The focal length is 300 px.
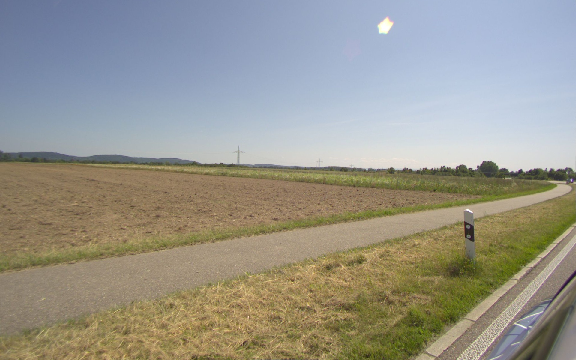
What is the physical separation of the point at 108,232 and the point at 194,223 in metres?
2.78

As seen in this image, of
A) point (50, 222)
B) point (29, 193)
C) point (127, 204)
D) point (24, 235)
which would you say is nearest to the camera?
point (24, 235)

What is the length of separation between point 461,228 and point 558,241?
256 centimetres

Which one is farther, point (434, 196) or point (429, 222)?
point (434, 196)

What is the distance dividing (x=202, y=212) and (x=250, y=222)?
13.9 feet

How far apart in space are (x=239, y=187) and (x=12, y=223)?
21.5 meters

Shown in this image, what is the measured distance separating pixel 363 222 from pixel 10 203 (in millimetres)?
17121

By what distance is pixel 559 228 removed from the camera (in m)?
8.62

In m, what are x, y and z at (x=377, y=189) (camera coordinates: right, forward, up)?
(10.54, 33.61, -1.45)

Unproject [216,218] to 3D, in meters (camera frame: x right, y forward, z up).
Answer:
(-2.73, 12.07, -1.63)

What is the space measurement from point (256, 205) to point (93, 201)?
9018 millimetres

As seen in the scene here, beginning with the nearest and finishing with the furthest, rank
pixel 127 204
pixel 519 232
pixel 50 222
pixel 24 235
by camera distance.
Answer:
1. pixel 519 232
2. pixel 24 235
3. pixel 50 222
4. pixel 127 204

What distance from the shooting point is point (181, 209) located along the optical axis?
14.0 m

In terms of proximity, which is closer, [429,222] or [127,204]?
[429,222]

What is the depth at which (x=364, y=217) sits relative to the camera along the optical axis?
12.3m

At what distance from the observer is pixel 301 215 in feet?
44.2

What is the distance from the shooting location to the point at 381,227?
1025cm

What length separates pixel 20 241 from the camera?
779 centimetres

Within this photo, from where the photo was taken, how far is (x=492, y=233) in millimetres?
7994

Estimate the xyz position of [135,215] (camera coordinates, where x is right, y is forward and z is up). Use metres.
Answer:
(-6.01, 12.06, -1.52)

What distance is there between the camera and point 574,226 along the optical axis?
9776 millimetres

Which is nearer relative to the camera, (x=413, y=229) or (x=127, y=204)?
(x=413, y=229)

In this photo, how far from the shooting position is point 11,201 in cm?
1589
